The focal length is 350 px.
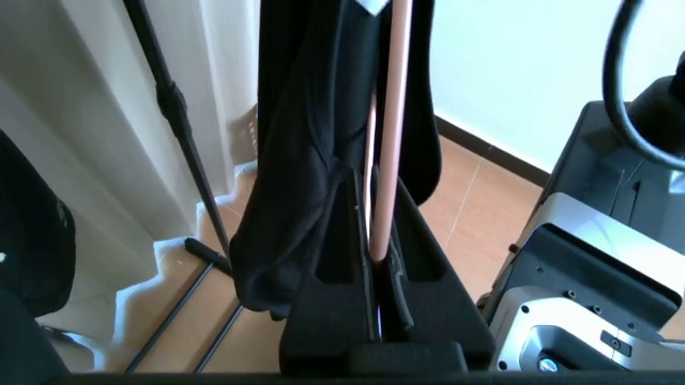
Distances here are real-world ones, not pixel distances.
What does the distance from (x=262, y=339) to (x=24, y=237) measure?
816 mm

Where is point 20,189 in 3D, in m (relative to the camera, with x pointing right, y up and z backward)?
(-0.401, 0.003, -0.434)

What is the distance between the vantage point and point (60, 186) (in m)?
0.690

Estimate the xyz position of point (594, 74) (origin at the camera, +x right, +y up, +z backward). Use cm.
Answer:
(83.7, 38.7, -112.8)

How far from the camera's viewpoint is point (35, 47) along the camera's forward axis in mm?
509

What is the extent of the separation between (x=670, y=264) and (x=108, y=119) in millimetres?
875

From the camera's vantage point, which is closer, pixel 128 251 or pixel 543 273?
pixel 543 273

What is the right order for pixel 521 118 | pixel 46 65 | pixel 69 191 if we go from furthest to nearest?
pixel 521 118 > pixel 69 191 > pixel 46 65

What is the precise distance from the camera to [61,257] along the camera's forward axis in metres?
0.514

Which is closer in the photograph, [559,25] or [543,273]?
[543,273]

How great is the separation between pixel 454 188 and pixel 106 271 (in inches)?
50.36

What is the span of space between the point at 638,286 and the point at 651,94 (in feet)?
0.751

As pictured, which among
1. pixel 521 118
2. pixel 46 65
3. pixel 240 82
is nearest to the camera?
pixel 46 65

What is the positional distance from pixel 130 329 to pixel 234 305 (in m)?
0.320

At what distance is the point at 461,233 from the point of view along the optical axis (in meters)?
1.387

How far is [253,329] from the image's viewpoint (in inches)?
43.85

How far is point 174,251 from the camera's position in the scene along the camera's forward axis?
1211 mm

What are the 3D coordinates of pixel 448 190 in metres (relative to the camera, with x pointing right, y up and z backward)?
(0.469, 0.006, -1.487)

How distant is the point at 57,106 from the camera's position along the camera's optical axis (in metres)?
0.592

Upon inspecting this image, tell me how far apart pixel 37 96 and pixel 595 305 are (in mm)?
833

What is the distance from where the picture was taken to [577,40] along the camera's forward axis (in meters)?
1.088

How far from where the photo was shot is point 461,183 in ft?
4.967
